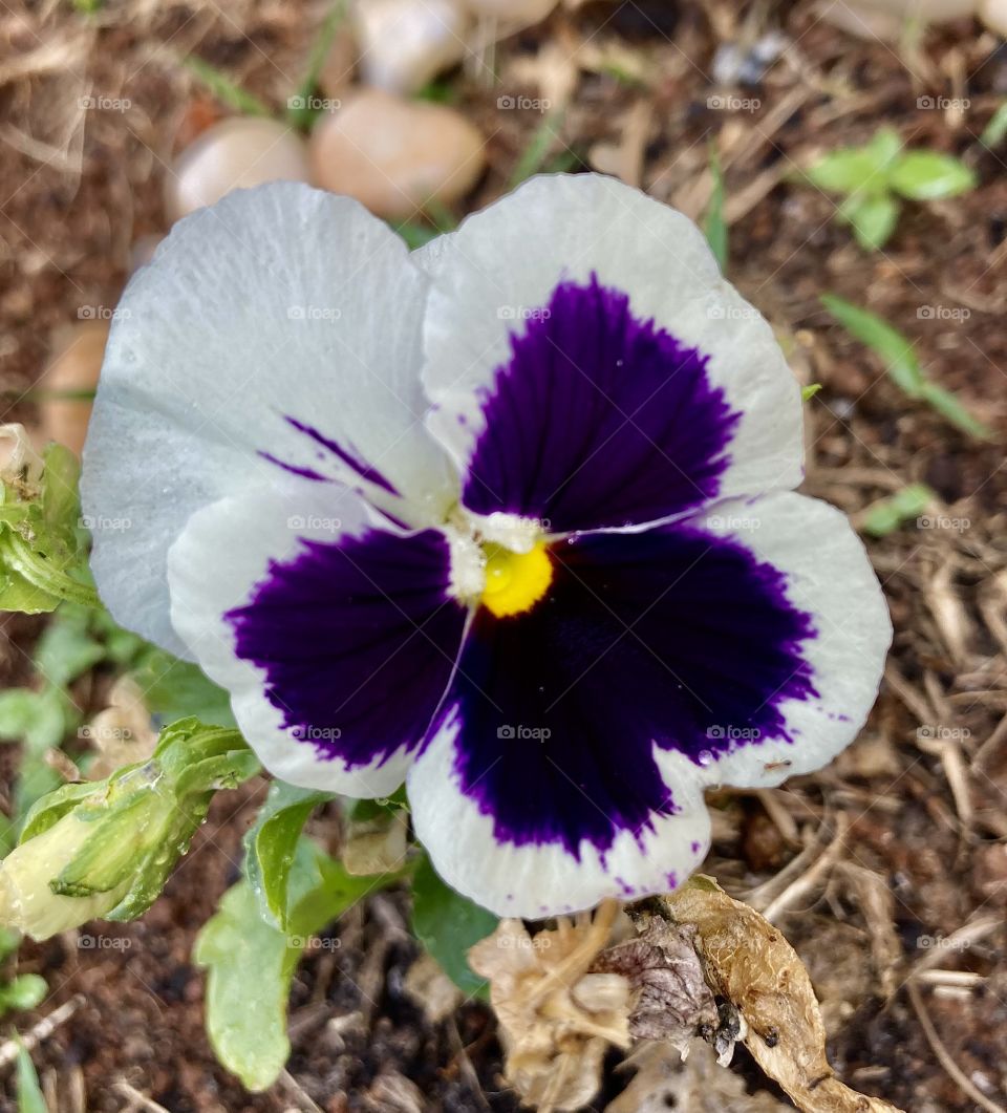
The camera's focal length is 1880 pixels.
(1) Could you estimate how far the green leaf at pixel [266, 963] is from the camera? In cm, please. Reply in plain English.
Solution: The camera sees the green leaf at pixel [266, 963] at a depth of 16.0 cm.
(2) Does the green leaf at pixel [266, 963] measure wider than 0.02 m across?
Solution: Nope.
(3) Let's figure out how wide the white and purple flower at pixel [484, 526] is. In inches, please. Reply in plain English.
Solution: The physical width of the white and purple flower at pixel [484, 526] comes out to 2.4 in.
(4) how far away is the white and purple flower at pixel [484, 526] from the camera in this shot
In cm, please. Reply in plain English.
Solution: The white and purple flower at pixel [484, 526] has a depth from the camera of 14.2 cm.
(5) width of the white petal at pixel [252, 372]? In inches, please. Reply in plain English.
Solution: A grasp on the white petal at pixel [252, 372] requires a jaw opening of about 1.3 in.
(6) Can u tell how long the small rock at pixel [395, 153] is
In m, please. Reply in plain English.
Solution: At full length, the small rock at pixel [395, 153] measures close to 0.020 m.
